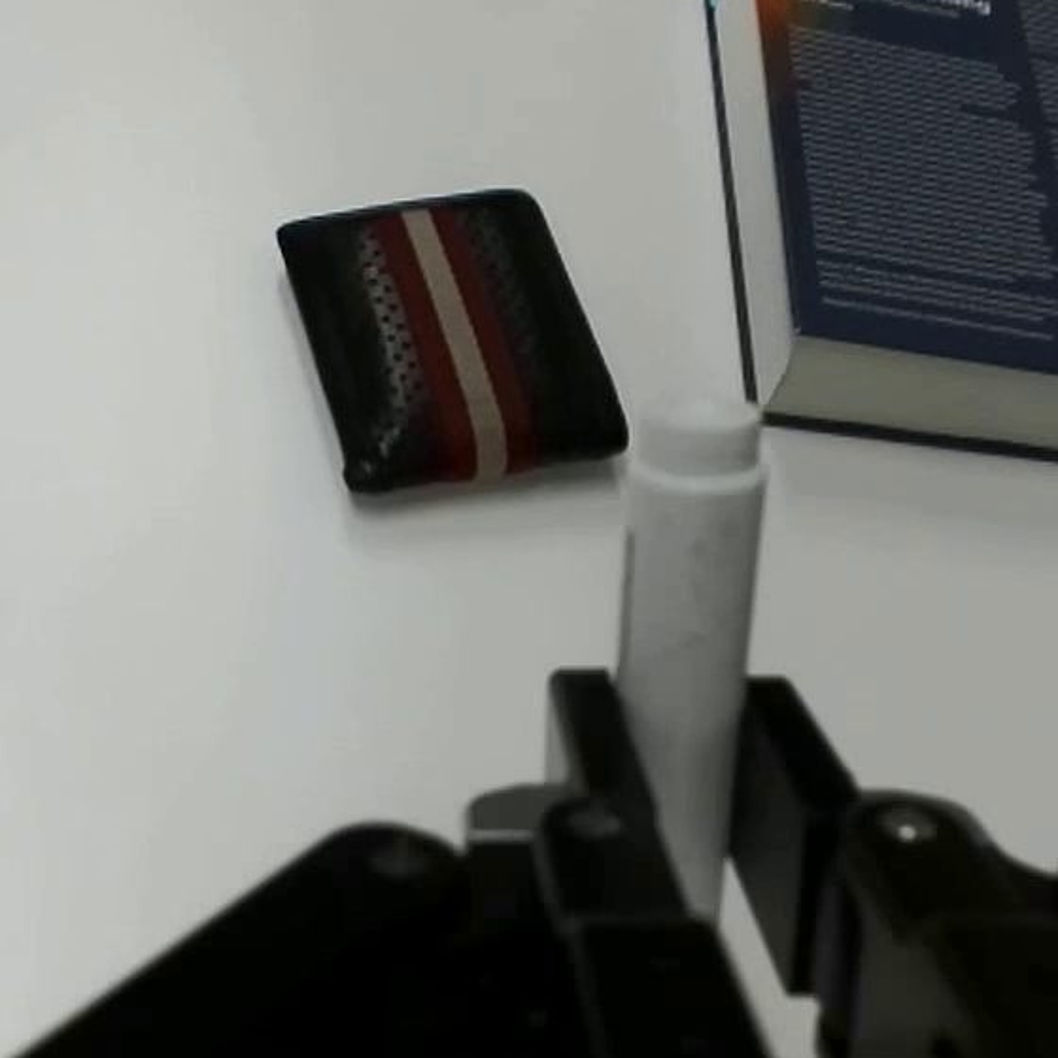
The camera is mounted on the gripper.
Would choosing the dark wallet be an error if the request was for whichever of the dark wallet and the thick blue book is further right in the image?
Yes.

If I put my fingers on the left side of the thick blue book, from the camera's view, are they between the thick blue book and the dark wallet?
Yes.

